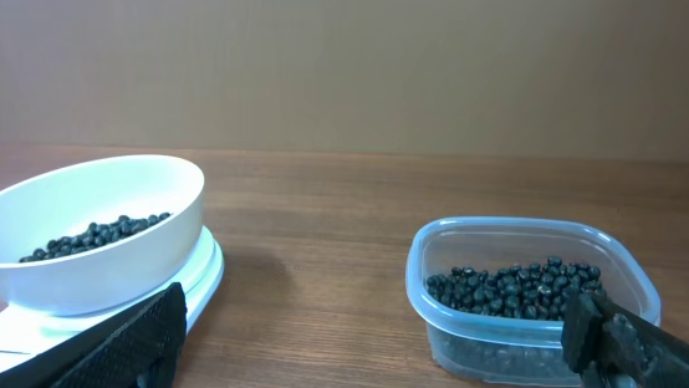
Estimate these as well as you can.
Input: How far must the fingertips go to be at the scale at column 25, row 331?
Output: That's about 34.3 centimeters.
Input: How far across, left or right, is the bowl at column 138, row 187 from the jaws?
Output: Best guess: 23.8 centimeters left.
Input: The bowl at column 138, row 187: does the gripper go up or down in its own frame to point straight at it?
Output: Shift down.
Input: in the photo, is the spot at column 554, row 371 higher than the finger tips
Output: No.
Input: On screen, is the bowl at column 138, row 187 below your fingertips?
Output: No.
